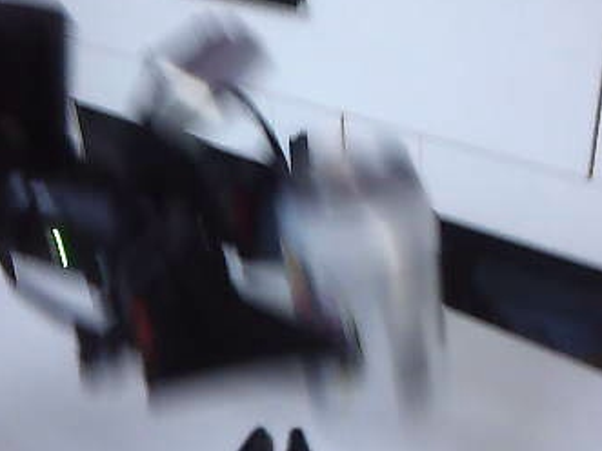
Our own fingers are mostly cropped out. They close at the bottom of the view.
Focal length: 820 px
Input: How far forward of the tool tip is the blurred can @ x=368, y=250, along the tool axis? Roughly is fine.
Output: Around 19cm
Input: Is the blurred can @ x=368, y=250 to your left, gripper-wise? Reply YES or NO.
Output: NO
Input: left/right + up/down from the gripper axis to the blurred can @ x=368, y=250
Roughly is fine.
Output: 1cm to the right and 14cm down
